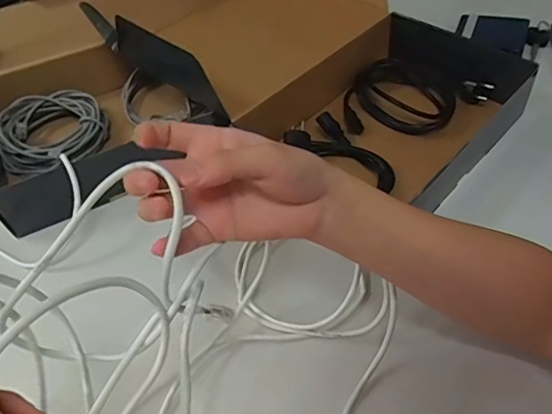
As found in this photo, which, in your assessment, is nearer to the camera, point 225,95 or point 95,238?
point 95,238

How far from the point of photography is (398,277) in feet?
1.328

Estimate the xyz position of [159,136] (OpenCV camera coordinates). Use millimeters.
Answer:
(-79, -48, 353)

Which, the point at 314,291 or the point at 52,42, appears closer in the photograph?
the point at 314,291

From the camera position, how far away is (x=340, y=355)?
1.564 ft

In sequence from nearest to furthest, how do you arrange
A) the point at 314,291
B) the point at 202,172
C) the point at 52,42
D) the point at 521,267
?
the point at 202,172
the point at 521,267
the point at 314,291
the point at 52,42

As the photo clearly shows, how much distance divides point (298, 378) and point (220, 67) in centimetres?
40.4

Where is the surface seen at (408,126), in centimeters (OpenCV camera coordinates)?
(18.2, -11.1, 67.8)

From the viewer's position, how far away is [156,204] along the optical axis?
0.324 meters

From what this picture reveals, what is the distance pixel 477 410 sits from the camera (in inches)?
17.72

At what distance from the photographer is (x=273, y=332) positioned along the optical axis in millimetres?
495

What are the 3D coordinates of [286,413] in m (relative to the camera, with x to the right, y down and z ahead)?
(0.010, 0.188, 0.462)

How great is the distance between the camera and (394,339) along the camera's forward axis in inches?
18.95

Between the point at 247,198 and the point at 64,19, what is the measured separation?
70.1 centimetres

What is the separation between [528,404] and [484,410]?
1.56 inches

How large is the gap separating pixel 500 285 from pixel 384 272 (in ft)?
0.330

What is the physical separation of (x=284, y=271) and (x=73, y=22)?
61.6cm

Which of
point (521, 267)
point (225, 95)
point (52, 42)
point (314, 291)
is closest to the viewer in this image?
point (521, 267)

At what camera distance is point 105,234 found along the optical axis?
578 mm

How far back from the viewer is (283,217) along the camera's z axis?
0.360 metres

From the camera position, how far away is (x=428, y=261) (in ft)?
1.323

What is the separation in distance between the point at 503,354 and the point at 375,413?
13.4 cm

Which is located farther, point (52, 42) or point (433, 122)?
point (52, 42)
